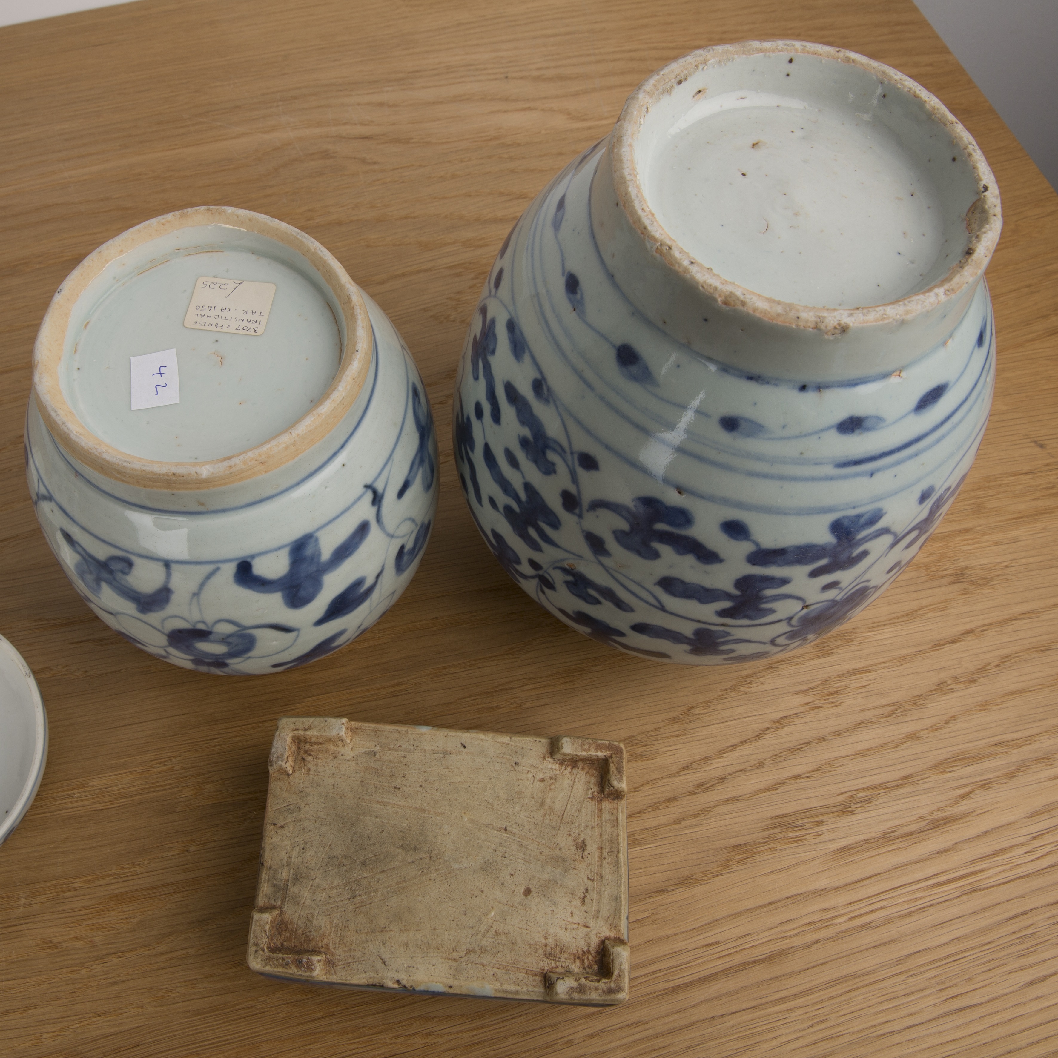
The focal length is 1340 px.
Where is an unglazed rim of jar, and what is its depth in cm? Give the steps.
Pixel: (775, 307)
Edges: (611, 142), (991, 253)
Apparent span = √((991 − 611)² + (253 − 142)²) = 396 px
True span ≈ 11.2 cm
Distance = focal length × true span / apparent span = 1340 × 11.2 / 396 = 37.9 cm
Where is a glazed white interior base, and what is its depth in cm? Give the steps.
Pixel: (805, 180)
Edges: (643, 132), (964, 227)
Apparent span = √((964 − 643)² + (227 − 132)²) = 335 px
True span ≈ 9.9 cm
Distance = focal length × true span / apparent span = 1340 × 9.9 / 335 = 39.6 cm
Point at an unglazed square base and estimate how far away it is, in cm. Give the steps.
Pixel: (444, 863)
Edges: (263, 841), (625, 882)
Apparent span = √((625 − 263)² + (882 − 841)²) = 364 px
True span ≈ 13.0 cm
Distance = focal length × true span / apparent span = 1340 × 13.0 / 364 = 47.9 cm
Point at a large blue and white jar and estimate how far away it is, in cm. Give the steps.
Pixel: (733, 354)
Edges: (594, 638), (881, 67)
Apparent span = √((881 − 594)² + (638 − 67)²) = 639 px
True span ≈ 19.0 cm
Distance = focal length × true span / apparent span = 1340 × 19.0 / 639 = 39.8 cm
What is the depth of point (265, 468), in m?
0.41
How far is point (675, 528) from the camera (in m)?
0.40
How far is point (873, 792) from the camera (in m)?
0.54
